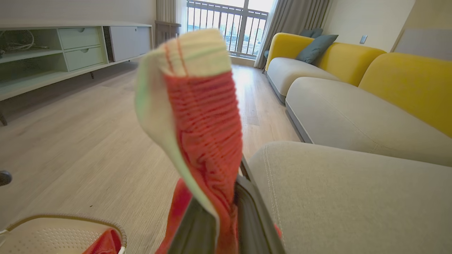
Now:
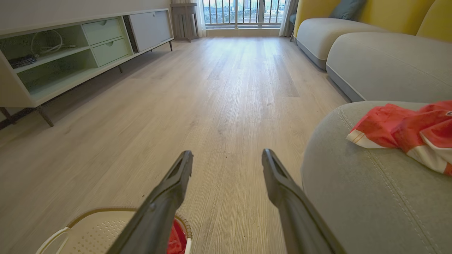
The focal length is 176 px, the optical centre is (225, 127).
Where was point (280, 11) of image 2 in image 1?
[257, 44]
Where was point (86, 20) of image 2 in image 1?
[64, 25]
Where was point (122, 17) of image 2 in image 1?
[102, 27]
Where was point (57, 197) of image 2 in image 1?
[0, 200]
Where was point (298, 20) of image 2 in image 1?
[270, 57]
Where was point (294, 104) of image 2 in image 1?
[252, 132]
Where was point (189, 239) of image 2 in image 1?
[123, 247]
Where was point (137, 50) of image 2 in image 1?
[112, 60]
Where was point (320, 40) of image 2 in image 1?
[283, 78]
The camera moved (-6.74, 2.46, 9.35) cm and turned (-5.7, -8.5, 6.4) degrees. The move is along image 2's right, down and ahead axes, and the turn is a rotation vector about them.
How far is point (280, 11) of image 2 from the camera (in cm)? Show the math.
Same point in image 1: (257, 44)
Lens distortion: small
Corrected for the turn = (257, 44) rotated by (5.7, 8.5, -6.4) degrees = (276, 13)
Parallax in x = 276 - 280 = -4 px, too small to triangulate
Depth: about 354.9 cm
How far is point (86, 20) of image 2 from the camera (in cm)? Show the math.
Same point in image 1: (64, 25)
Lens distortion: too large to triangulate
Depth: about 114.6 cm
